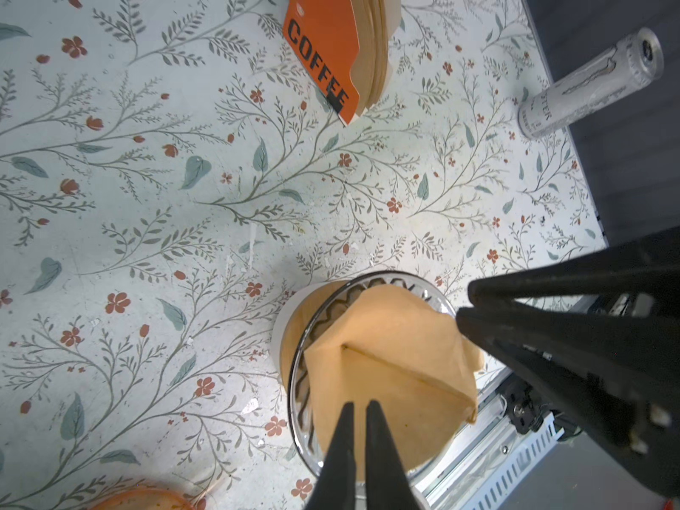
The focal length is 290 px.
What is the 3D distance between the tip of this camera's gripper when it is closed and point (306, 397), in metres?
0.051

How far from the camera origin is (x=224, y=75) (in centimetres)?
29.0

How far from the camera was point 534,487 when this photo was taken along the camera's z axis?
1.217ft

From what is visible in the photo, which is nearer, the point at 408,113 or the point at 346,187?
the point at 346,187

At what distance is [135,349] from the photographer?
0.249 meters

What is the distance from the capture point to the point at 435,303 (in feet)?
0.552

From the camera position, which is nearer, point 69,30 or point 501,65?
point 69,30

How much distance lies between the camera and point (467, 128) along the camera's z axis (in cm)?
38.8

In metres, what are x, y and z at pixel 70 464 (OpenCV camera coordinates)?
(-0.202, 0.147, 0.230)

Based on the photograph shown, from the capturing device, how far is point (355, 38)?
9.66 inches

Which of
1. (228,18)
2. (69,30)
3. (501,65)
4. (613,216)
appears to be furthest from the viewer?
(613,216)

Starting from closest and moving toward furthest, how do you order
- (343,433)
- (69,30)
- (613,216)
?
(343,433), (69,30), (613,216)

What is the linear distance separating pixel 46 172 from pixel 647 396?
36.4cm

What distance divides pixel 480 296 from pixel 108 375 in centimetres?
28.3

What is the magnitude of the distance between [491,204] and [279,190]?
0.292 meters

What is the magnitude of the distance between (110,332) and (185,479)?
131 mm

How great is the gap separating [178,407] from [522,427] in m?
0.402

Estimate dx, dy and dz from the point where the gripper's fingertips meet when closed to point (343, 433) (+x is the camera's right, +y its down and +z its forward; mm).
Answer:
(-5, -5, -15)

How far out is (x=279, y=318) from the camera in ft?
0.923

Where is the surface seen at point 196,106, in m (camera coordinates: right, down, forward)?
(-0.133, -0.131, 0.279)

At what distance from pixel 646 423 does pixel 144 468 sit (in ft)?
1.050

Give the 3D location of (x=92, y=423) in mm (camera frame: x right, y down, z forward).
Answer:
(-191, 122, 236)

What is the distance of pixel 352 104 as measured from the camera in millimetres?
301

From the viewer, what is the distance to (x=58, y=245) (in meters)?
0.239

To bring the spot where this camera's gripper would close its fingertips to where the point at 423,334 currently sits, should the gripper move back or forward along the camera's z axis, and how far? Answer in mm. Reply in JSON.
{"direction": "forward", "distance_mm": 73}

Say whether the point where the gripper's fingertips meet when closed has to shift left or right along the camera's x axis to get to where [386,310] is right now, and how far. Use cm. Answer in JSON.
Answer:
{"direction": "right", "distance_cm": 2.1}

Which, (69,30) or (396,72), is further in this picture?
(396,72)
